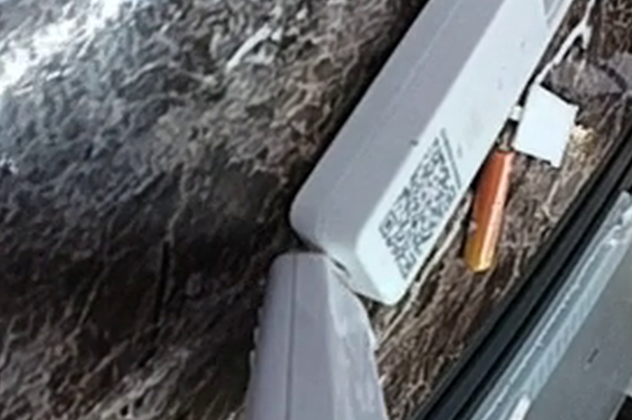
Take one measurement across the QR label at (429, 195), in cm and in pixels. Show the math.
Actual size ≈ 2.6 cm
Opposite edges: (392, 255), (452, 161)
Size in the image = √((452 − 392)² + (255 − 161)²) = 112 px
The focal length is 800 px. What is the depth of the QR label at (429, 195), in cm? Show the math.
Depth = focal length × actual size ÷ size in the image = 800 × 2.6 ÷ 112 = 18.6 cm
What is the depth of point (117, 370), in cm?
14.4
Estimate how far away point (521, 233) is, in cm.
31.6
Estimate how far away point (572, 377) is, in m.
0.501
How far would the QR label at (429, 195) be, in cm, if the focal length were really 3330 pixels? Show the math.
Depth = focal length × actual size ÷ size in the image = 3330 × 2.6 ÷ 112 = 77.3 cm
